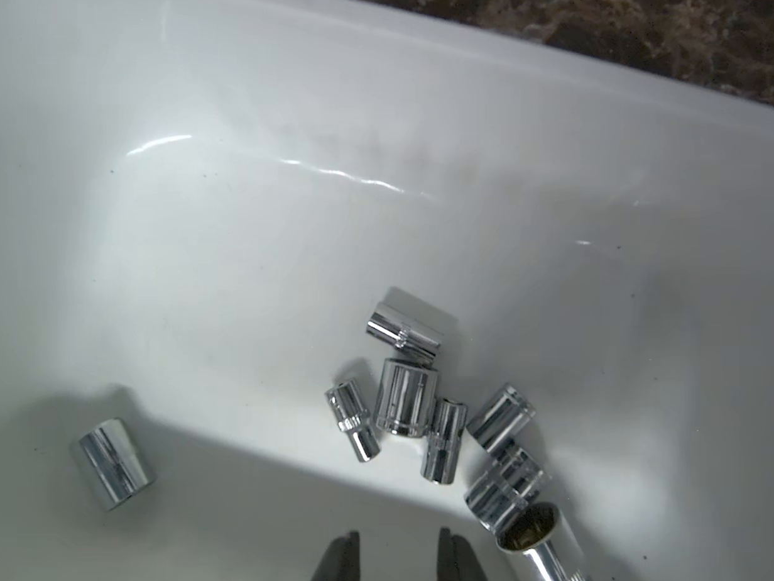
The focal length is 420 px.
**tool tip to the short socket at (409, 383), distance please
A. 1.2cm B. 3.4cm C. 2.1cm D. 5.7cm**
D. 5.7cm

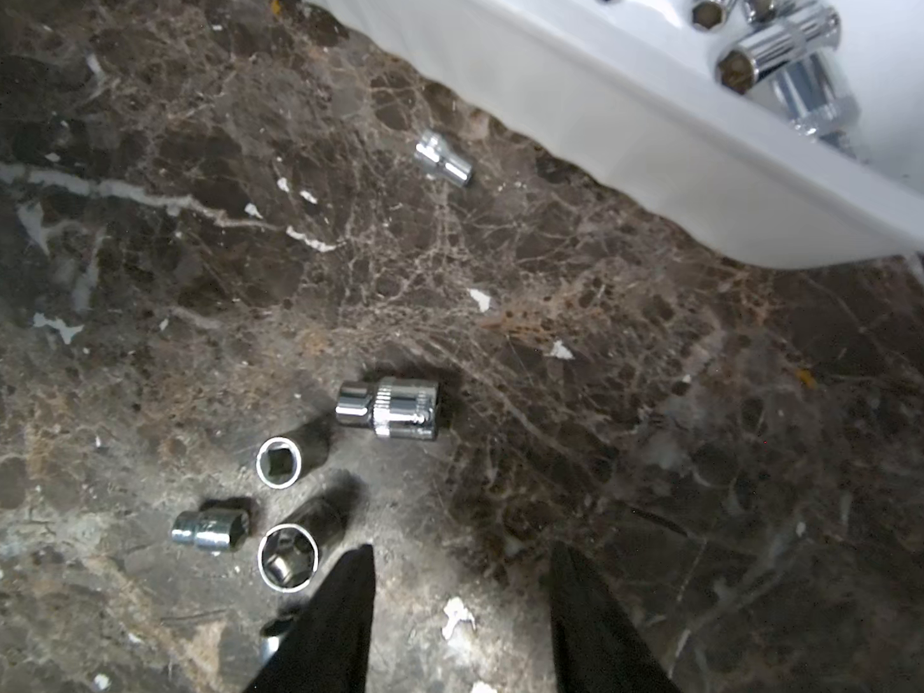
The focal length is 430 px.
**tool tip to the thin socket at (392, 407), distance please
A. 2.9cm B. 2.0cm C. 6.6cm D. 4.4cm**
D. 4.4cm

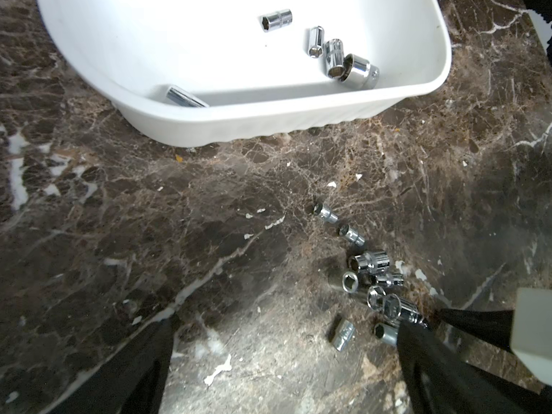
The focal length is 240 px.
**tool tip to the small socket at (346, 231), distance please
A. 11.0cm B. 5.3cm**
A. 11.0cm

